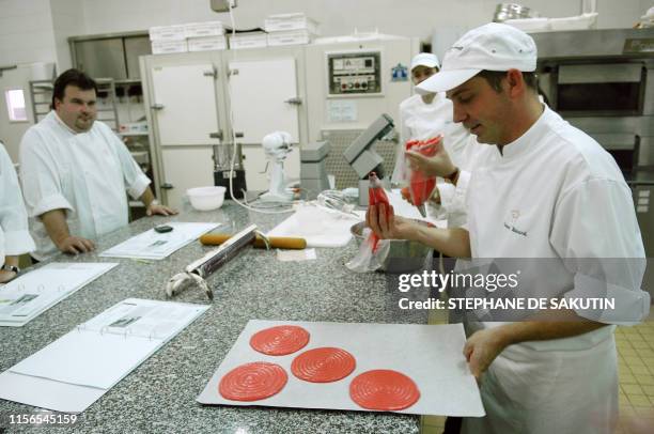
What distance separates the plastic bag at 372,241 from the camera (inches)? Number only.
75.3

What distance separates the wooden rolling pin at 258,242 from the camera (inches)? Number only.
90.6

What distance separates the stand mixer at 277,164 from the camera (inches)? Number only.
121.0

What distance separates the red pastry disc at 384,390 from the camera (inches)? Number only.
54.8

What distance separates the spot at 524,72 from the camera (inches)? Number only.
65.8

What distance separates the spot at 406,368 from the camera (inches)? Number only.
58.0

